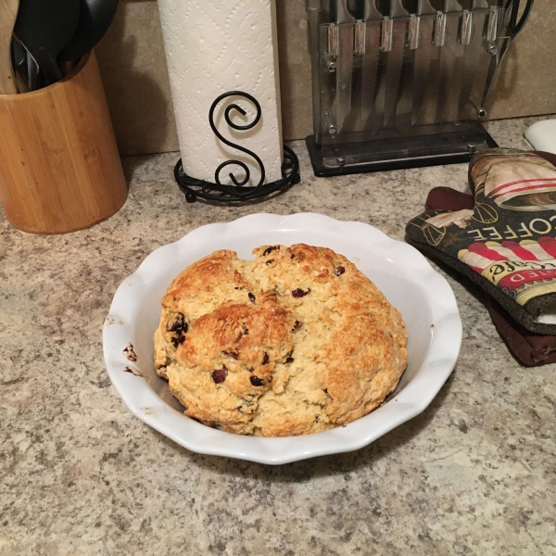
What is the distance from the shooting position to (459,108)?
1.00 metres

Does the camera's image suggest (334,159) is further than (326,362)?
Yes

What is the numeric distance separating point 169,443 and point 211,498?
0.09m

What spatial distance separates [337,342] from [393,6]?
1.99 ft

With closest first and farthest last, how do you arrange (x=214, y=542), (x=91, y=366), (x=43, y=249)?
(x=214, y=542) → (x=91, y=366) → (x=43, y=249)

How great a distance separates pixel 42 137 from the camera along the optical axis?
0.80 metres

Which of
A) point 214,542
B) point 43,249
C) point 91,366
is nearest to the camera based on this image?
point 214,542

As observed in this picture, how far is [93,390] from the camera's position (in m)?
0.66

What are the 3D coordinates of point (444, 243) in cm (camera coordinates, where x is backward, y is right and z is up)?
(-74, 23, 5)

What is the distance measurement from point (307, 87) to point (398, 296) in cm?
57

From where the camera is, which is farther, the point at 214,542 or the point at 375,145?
the point at 375,145

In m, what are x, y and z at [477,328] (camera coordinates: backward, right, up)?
(-0.71, 0.27, -0.07)

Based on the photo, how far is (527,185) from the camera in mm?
788

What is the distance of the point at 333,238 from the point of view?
702mm

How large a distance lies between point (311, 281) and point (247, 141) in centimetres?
40

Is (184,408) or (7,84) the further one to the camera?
(7,84)

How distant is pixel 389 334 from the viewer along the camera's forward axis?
22.4 inches

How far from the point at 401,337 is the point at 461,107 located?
0.61 metres

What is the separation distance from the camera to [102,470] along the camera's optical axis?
575 mm

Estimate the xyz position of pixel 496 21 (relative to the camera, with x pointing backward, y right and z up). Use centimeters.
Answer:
(-88, 36, 43)

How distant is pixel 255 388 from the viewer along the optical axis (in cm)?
52

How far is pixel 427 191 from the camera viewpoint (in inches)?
38.0

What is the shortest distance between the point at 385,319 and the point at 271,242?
20 centimetres
